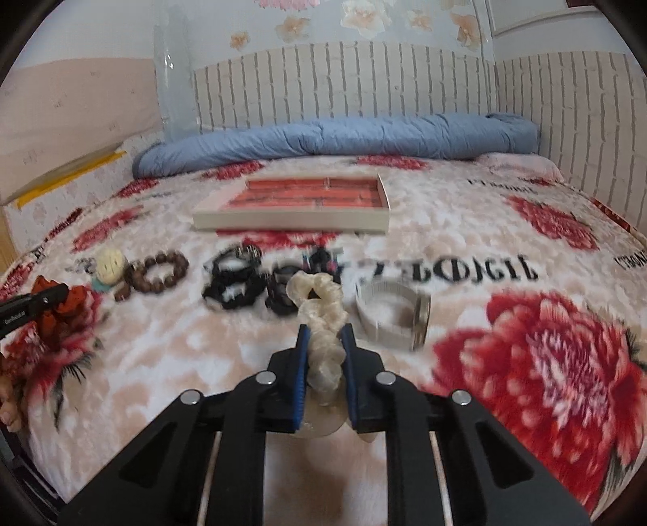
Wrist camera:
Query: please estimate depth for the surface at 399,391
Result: 2.6 in.
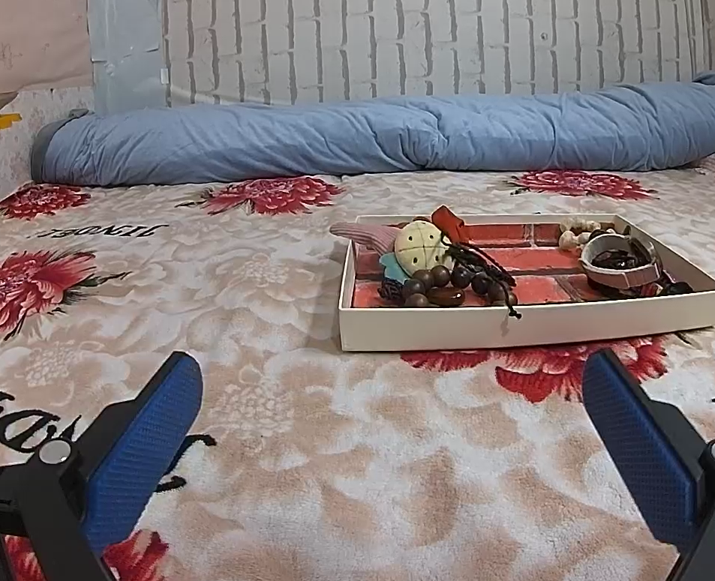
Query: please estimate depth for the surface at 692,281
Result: 14.2 in.
